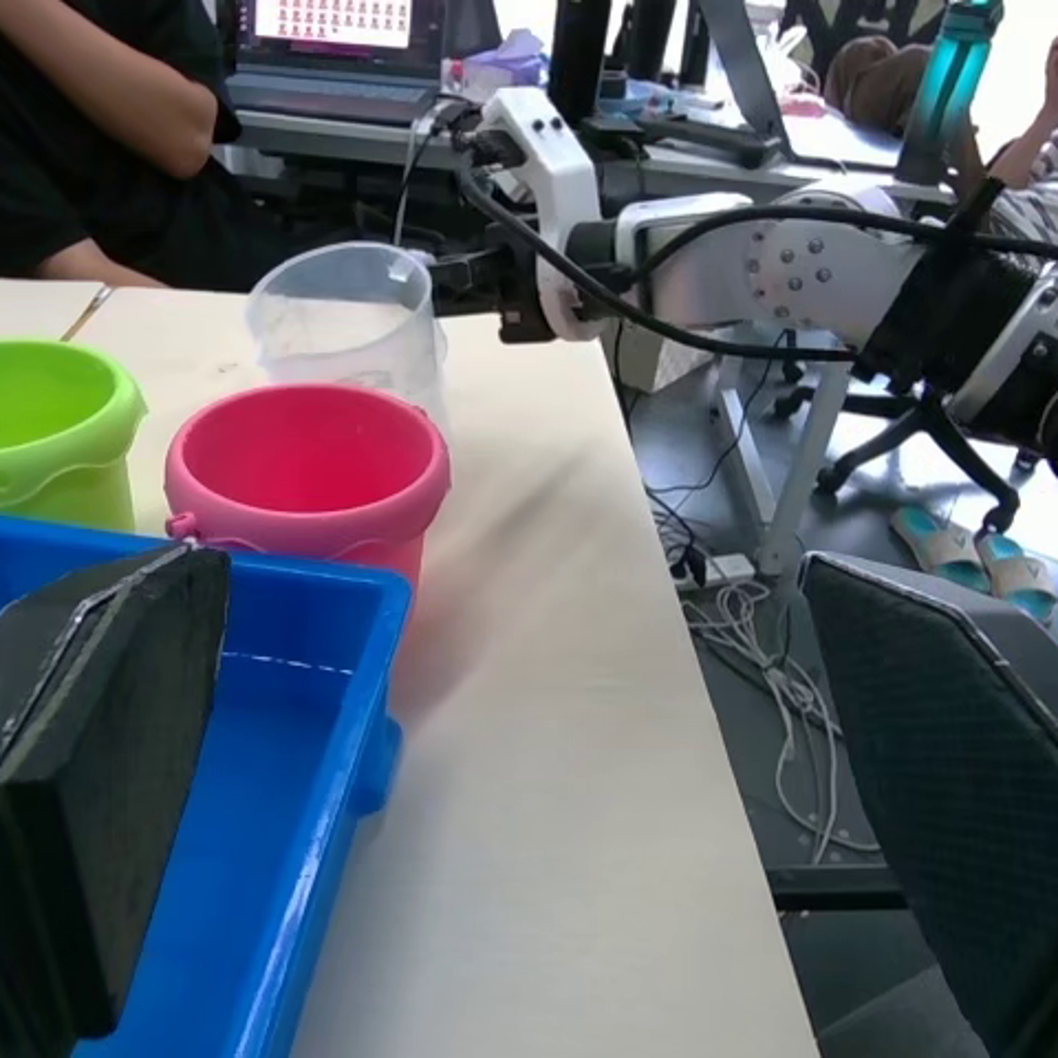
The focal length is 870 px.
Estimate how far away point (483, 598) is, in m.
0.429
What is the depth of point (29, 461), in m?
0.329
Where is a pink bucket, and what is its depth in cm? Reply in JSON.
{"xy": [311, 472], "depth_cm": 40.2}
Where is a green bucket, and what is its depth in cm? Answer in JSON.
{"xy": [7, 428], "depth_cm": 41.3}
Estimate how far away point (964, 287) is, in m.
0.342
